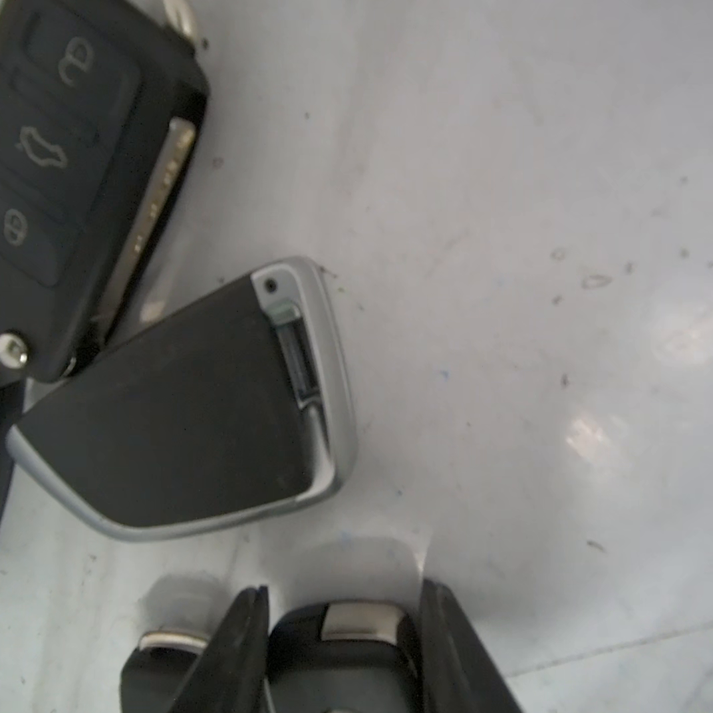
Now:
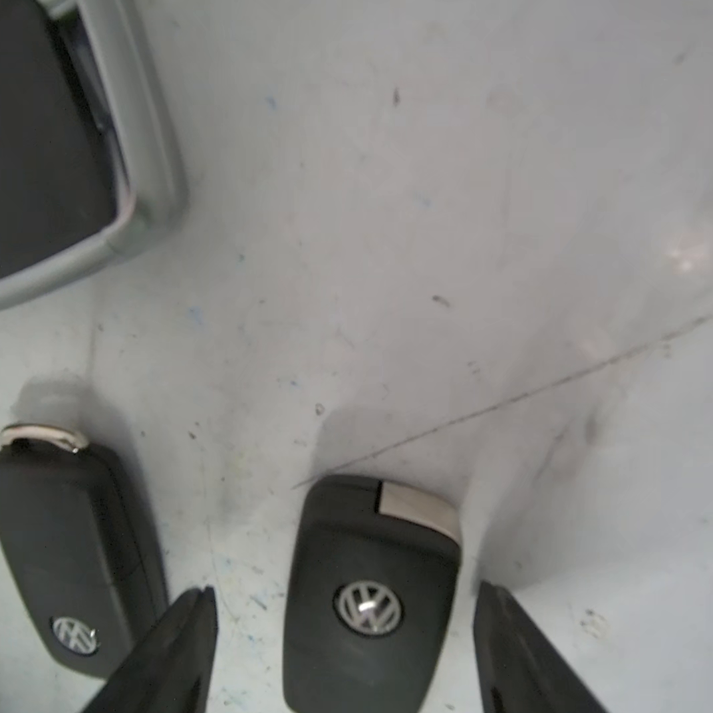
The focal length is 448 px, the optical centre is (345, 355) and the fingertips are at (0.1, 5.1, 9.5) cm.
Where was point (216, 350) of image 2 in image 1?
[362, 568]
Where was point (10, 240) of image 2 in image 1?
[199, 491]
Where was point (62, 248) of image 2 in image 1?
[253, 505]
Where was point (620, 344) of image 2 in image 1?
out of view
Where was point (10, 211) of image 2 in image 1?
[205, 469]
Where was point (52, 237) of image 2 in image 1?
[244, 496]
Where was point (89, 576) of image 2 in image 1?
out of view
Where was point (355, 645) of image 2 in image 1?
out of view
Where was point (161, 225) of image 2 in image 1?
[344, 483]
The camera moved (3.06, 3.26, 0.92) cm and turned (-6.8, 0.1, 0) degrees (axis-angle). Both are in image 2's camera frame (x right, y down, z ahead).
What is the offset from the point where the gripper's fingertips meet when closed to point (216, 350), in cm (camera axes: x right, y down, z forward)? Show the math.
In image 1: (362, 568)
Lens distortion: small, but non-square pixels can throw off triangulation
Estimated depth ≈ 9.3 cm
Right of the camera = (x - centre x) * depth / focal length = (216 - 345) * 9.3 / 448 = -2.7 cm
Down from the camera = (y - centre y) * depth / focal length = (350 - 355) * 9.3 / 448 = -0.1 cm
From the fingertips = (right, down, depth) - fingertips = (-2.7, -0.1, 9.3) - (0.1, 5.1, 9.5) = (-2.8, -5.2, -0.2) cm
If I closed now, would that point be between the fingertips? no
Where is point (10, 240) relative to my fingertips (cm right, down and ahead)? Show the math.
In image 1: (199, 491)
Lens distortion: small, but non-square pixels can throw off triangulation
Estimated depth ≈ 7.8 cm
Right of the camera = (x - centre x) * depth / focal length = (10 - 345) * 7.8 / 448 = -5.8 cm
Down from the camera = (y - centre y) * depth / focal length = (240 - 355) * 7.8 / 448 = -2.0 cm
From the fingertips = (right, down, depth) - fingertips = (-5.8, -2.0, 7.8) - (0.1, 5.1, 9.5) = (-5.9, -7.1, -1.7) cm
If I closed now, would that point be between the fingertips? no
